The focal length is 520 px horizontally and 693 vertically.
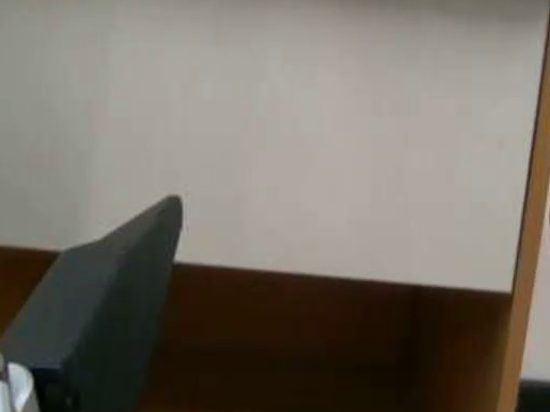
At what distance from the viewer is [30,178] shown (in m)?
0.324

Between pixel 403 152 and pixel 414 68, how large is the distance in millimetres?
36

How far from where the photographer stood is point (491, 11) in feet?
0.904

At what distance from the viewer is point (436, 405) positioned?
1.596ft

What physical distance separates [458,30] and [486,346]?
0.592 feet

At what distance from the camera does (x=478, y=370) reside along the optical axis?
0.379 metres

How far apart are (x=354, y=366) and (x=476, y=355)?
10.54 inches

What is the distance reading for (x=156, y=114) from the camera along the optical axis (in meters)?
0.305

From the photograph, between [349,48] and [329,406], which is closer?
[349,48]

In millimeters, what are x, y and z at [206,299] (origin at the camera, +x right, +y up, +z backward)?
(-82, -86, -647)

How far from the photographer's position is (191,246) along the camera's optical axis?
324 millimetres

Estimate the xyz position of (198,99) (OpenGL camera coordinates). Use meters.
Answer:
(-0.043, 0.045, -0.301)

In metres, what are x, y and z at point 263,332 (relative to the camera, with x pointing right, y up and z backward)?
(-0.013, -0.117, -0.649)

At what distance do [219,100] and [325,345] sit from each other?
40.0 cm

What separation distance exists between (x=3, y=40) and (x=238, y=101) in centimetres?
13.5

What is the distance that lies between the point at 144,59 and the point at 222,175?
6.5cm

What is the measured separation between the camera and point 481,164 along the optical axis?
11.69 inches

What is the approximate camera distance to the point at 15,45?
306 mm

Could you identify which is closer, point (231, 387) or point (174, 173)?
point (174, 173)

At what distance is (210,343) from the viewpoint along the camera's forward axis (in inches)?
25.87

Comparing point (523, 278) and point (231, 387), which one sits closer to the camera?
point (523, 278)
